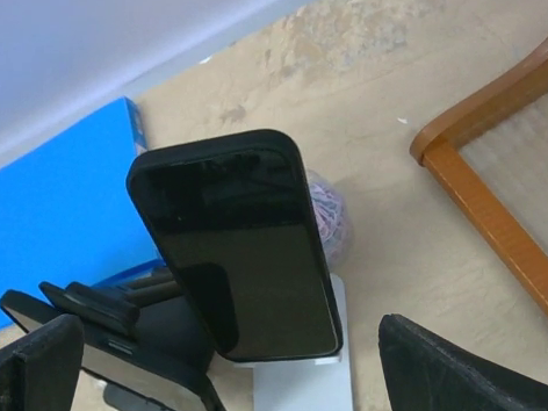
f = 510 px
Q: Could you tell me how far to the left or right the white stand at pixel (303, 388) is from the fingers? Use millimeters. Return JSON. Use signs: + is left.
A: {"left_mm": -46}
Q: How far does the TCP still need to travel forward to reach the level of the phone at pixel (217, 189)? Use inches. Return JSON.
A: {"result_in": 3.0}
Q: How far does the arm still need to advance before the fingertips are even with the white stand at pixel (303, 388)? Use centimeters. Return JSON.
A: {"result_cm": 6.8}
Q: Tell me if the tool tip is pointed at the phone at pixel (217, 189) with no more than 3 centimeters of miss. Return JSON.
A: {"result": true}
